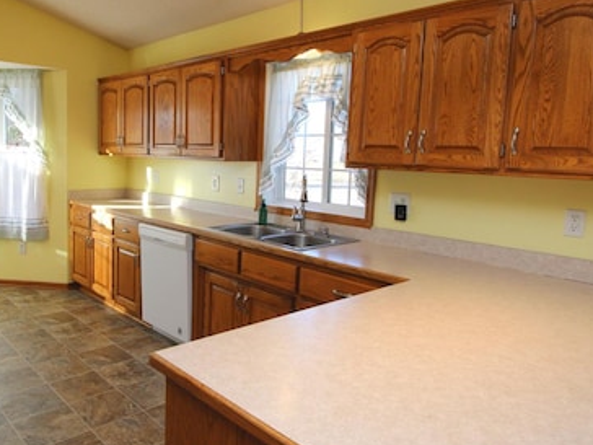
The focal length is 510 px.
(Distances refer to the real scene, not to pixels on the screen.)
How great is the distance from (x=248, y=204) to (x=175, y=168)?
105 cm

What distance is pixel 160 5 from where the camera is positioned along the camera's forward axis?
376 centimetres

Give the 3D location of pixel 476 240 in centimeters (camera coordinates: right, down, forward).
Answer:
(87, 9, 271)

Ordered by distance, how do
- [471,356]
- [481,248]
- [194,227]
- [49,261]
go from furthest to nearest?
[49,261], [194,227], [481,248], [471,356]

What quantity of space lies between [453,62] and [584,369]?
1.44 meters

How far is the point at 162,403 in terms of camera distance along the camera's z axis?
9.10ft

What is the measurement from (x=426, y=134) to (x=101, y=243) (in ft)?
9.52

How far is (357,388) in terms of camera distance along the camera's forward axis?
1.18 m

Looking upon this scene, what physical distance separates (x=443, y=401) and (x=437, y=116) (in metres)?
1.58

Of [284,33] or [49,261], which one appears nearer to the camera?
[284,33]

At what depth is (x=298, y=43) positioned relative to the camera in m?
3.04

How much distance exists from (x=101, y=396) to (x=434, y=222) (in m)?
2.08

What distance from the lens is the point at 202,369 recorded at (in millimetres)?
1215

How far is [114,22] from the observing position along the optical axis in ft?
13.8

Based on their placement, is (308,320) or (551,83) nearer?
(308,320)

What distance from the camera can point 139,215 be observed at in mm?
3767

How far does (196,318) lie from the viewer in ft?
11.0

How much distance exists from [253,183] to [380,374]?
264 centimetres

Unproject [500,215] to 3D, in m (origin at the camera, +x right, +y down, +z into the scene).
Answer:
(0.95, -0.03, 2.63)

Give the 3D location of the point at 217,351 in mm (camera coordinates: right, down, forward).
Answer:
(-214, 342, 1332)

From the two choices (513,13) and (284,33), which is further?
(284,33)

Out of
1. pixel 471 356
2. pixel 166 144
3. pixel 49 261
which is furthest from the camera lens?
pixel 49 261

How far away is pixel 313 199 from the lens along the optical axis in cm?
350
